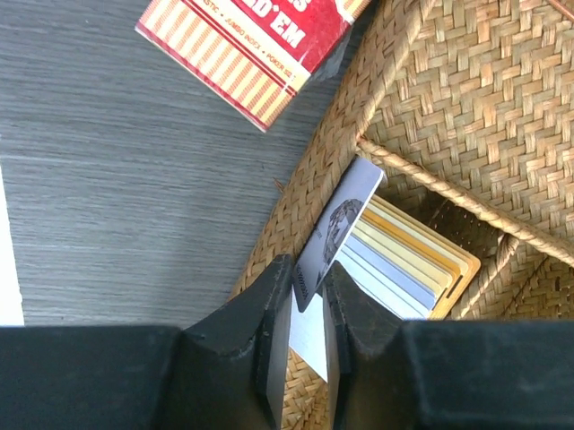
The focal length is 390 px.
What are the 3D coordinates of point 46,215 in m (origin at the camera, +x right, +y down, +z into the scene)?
(-0.121, 0.000, 0.202)

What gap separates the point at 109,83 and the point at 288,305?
13.3 cm

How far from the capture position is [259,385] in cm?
6.3

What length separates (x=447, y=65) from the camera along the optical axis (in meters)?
0.184

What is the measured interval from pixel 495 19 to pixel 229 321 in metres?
0.187

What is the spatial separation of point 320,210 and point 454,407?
0.120 m

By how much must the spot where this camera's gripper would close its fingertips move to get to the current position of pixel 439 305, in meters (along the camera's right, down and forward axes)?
(0.056, 0.019, 0.007)

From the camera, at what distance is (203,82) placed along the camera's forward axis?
0.165 meters

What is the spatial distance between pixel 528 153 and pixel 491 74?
50mm

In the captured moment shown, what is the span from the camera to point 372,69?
0.145 metres

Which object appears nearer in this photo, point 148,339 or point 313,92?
point 148,339

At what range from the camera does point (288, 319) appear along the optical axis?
0.123m

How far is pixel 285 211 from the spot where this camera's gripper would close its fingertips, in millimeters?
40

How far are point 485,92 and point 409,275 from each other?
0.105 m

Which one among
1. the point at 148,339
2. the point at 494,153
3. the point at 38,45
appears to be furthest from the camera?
the point at 494,153

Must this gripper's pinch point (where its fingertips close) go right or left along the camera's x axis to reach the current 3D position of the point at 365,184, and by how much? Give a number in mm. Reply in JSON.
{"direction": "right", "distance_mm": 20}

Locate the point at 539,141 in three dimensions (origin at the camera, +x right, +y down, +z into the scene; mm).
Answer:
(138, -40, 201)

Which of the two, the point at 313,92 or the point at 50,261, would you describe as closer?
the point at 313,92

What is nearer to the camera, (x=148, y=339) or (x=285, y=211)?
(x=148, y=339)

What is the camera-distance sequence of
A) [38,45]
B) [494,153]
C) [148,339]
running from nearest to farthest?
[148,339], [38,45], [494,153]

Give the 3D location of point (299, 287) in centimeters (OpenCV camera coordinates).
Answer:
(0.5, 2.7, 14.3)

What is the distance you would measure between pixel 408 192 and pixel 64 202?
178mm

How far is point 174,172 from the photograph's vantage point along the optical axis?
198 millimetres

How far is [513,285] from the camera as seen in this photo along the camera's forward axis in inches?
9.28

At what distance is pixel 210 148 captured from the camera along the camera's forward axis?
7.65 inches

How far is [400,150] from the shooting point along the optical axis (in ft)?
0.651

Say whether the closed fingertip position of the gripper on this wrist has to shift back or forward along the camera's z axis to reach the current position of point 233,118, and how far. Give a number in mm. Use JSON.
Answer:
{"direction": "forward", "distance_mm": 40}
